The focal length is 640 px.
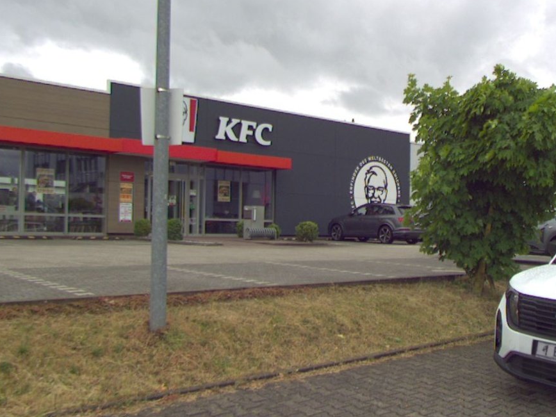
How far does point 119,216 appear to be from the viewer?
964 inches

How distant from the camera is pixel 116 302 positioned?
20.2 ft

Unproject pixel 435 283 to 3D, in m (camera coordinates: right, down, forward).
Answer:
(2.27, 1.03, 8.96)

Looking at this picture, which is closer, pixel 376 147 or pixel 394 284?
pixel 394 284

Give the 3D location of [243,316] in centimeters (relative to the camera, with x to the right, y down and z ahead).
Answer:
(-34, 106, 653)

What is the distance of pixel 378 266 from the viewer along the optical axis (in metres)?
11.8

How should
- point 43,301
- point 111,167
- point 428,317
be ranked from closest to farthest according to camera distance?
point 43,301 < point 428,317 < point 111,167

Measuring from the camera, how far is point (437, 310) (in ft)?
26.0

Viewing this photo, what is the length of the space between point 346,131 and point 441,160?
2367 centimetres

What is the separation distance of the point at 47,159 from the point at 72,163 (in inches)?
103

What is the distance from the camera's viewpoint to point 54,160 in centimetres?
2325

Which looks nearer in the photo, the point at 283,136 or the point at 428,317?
the point at 428,317

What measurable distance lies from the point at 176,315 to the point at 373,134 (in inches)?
1097

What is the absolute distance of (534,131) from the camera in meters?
7.47

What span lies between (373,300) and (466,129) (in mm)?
2627

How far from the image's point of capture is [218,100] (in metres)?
27.2

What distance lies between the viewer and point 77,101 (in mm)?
23635

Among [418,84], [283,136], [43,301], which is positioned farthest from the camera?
[283,136]

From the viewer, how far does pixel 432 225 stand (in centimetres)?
837

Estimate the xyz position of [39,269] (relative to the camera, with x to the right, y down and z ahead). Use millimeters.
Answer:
(-3483, 877, 9626)

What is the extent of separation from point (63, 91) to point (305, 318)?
1905cm

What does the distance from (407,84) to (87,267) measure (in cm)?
561

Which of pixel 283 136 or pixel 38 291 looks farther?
pixel 283 136
